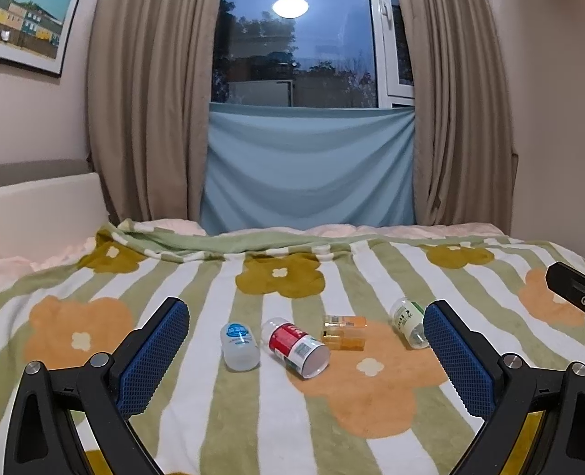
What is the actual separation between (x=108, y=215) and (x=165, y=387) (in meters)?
1.011

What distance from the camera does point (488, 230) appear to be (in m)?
1.143

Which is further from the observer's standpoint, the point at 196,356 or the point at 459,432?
the point at 196,356

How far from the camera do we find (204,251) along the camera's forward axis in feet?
2.953

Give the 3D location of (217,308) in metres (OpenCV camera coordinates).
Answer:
(-0.175, 0.165, 0.630)

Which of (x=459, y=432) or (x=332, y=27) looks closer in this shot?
(x=459, y=432)

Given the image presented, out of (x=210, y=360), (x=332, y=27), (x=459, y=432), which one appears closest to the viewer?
(x=459, y=432)

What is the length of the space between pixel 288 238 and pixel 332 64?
84.7cm

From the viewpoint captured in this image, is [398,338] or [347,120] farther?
[347,120]

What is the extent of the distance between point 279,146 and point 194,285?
0.804 m

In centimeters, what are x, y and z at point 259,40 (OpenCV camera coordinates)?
(-17.0, -92.3, 109.5)

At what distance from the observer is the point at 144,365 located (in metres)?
0.076

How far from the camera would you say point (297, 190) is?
1.310 meters

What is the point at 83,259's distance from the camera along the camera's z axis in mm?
708

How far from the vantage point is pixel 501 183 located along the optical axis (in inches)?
43.58

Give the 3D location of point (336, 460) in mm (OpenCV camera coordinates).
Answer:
(50, 278, 269)

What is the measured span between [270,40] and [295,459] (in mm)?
1456

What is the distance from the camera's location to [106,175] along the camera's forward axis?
3.402 feet

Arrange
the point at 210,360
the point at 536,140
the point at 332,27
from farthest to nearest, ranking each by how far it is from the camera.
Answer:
1. the point at 332,27
2. the point at 536,140
3. the point at 210,360

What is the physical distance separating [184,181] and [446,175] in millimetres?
1154

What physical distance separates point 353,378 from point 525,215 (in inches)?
48.79

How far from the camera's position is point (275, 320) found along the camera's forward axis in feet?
1.638

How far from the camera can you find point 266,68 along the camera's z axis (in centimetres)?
115.1
